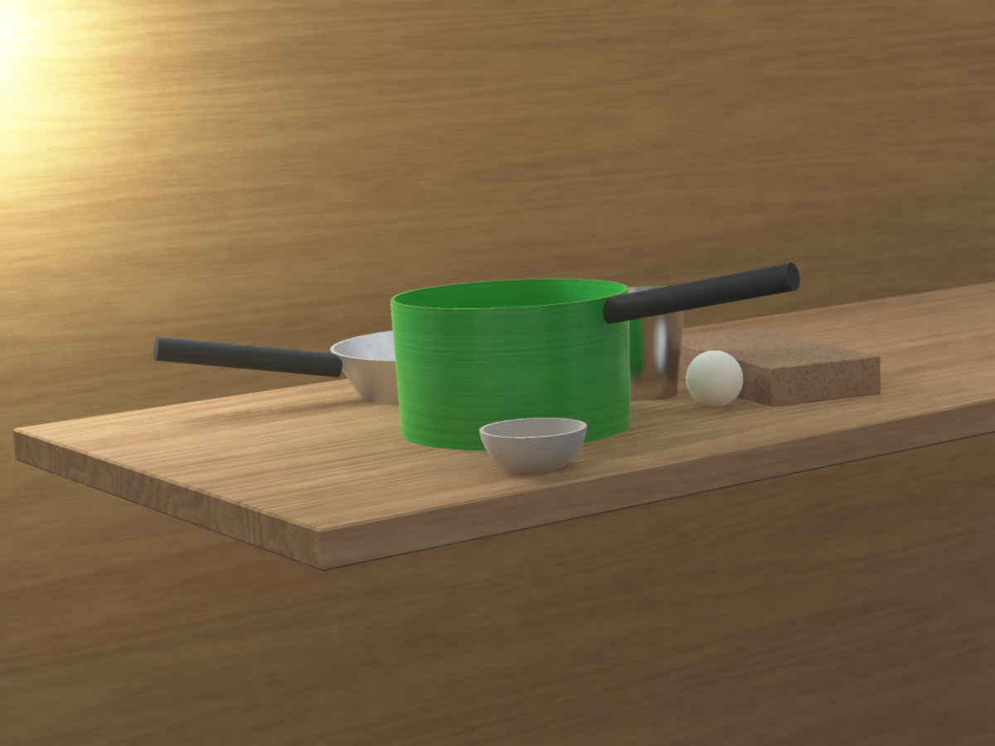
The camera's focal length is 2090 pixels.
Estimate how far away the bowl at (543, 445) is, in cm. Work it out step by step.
True size ≈ 7.2 cm
Endpoints: (484, 445), (580, 445)
Apparent size = 580 − 484 = 96 px
Distance = focal length × true size / apparent size = 2090 × 7.2 / 96 = 156.8 cm
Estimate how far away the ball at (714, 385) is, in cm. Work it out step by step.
True size ≈ 4.9 cm
Endpoints: (714, 351), (714, 407)
Apparent size = 407 − 351 = 56 px
Distance = focal length × true size / apparent size = 2090 × 4.9 / 56 = 182.9 cm
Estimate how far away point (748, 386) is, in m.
1.842
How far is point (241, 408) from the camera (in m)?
1.935
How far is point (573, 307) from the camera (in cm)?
166.5
